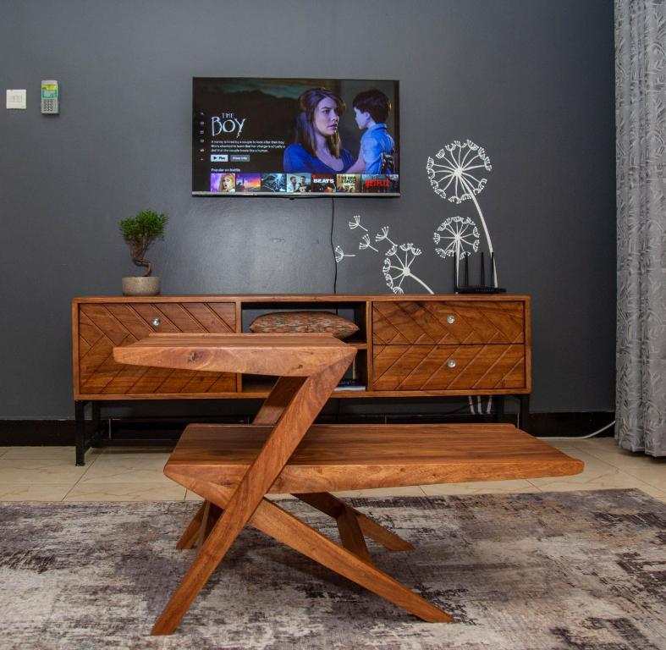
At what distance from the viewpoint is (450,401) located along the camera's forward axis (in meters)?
3.55

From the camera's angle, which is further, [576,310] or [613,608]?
[576,310]

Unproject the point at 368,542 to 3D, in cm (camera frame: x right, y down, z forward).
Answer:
(10, 62, 205)

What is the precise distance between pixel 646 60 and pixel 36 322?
299cm

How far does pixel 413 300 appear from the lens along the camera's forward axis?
306cm

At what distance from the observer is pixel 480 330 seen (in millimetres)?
3092

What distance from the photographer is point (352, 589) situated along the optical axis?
1.73 m

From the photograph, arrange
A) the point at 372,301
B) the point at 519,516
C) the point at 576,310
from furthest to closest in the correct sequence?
the point at 576,310, the point at 372,301, the point at 519,516

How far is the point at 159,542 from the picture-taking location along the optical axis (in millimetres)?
2045

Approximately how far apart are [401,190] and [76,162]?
1556mm

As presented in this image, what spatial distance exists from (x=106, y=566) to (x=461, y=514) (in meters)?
1.09

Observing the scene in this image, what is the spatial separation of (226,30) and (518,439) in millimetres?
2562

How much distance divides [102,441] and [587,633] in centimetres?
229

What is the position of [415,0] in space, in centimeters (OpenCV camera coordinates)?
(40, -158, 351)

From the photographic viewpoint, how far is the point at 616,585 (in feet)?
5.76

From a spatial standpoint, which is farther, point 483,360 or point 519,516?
point 483,360

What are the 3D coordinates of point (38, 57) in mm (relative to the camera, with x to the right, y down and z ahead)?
(-1384, -1258, 3391)

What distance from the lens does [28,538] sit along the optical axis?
6.79 ft

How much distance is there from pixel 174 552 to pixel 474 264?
2140 mm

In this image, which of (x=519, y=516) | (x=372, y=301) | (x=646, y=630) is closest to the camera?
(x=646, y=630)

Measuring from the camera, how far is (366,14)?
3484 millimetres

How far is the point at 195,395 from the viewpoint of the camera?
120 inches

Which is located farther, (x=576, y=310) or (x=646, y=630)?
(x=576, y=310)
